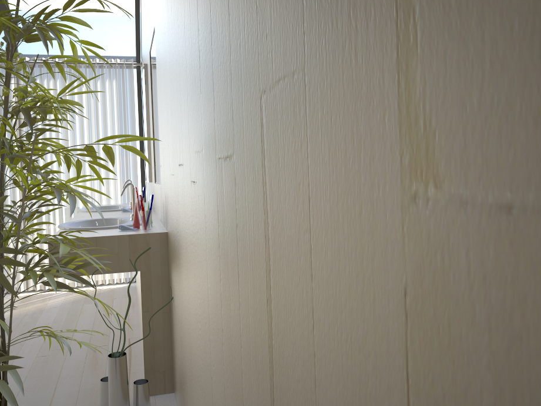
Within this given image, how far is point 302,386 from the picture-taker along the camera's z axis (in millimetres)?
578

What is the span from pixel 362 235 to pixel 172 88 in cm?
162

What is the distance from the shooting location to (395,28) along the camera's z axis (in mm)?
342

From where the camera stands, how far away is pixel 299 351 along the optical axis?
0.58m

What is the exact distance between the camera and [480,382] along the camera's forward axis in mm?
282

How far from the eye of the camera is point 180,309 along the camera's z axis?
79.2 inches

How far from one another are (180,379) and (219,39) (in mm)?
1606

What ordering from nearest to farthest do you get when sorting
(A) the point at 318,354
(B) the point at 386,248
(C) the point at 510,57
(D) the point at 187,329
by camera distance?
1. (C) the point at 510,57
2. (B) the point at 386,248
3. (A) the point at 318,354
4. (D) the point at 187,329

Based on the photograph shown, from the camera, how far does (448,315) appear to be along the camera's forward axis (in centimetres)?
30

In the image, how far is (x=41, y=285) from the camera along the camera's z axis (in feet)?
15.4

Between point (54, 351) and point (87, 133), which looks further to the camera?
point (87, 133)

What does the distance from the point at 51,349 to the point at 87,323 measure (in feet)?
1.69

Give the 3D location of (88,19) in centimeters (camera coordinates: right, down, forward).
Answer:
(-507, -513, 1422)

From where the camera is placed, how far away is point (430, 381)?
33 cm

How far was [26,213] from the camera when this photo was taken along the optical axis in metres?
1.22

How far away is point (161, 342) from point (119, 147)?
270cm

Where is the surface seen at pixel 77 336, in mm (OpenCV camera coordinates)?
(-1261, 871, 3431)

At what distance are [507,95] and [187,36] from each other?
1270 mm

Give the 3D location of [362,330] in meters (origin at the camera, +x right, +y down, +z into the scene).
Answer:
(0.07, 0.10, 0.42)

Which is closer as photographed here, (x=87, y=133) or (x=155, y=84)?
(x=155, y=84)

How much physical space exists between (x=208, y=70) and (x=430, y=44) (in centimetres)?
83

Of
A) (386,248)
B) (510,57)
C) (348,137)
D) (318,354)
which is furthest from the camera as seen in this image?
(318,354)

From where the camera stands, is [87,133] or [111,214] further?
[87,133]
